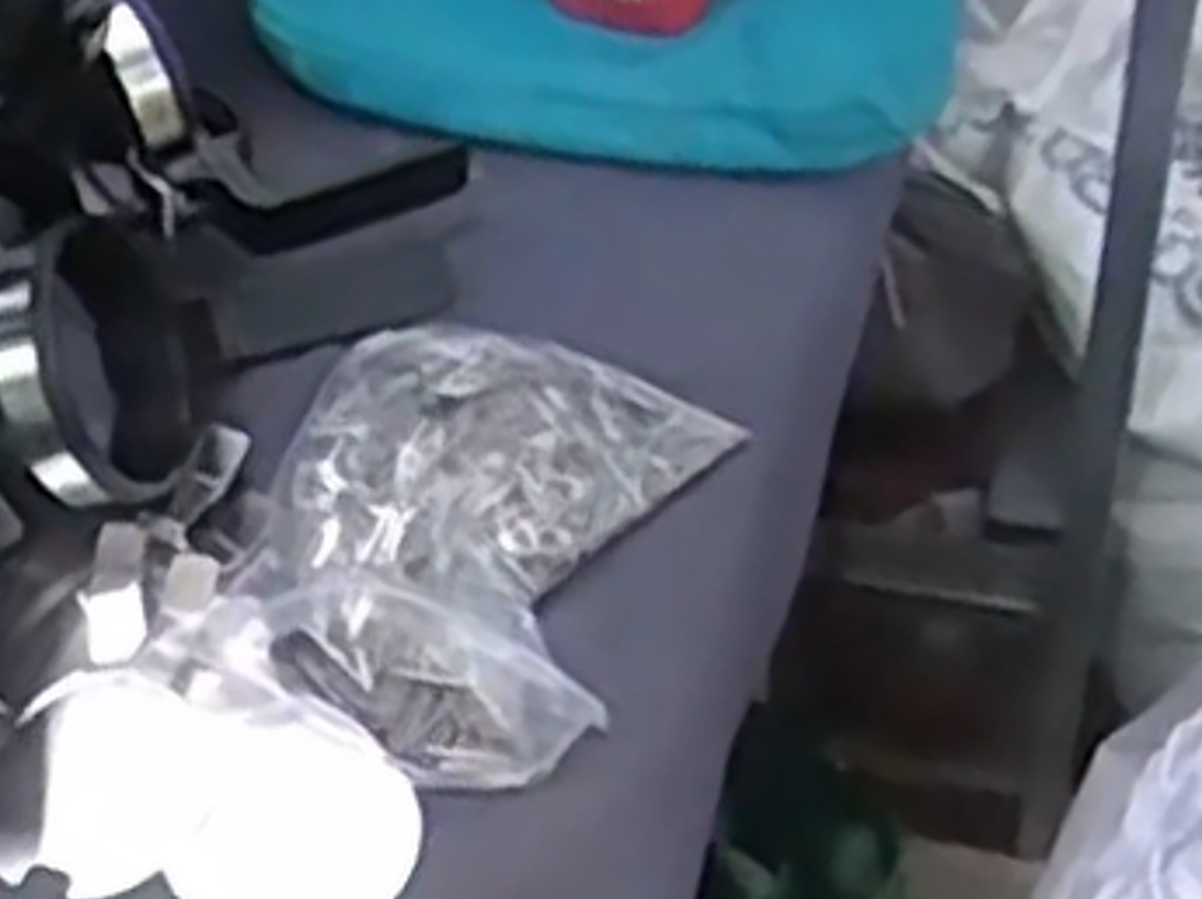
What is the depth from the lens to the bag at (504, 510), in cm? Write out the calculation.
Opposite edges: (624, 370), (418, 787)
True size across the view ≈ 11.3 cm
Apparent size = √((624 − 418)² + (787 − 370)²) = 465 px
Focal length ≈ 2150 px
Distance = focal length × true size / apparent size = 2150 × 11.3 / 465 = 52.2 cm
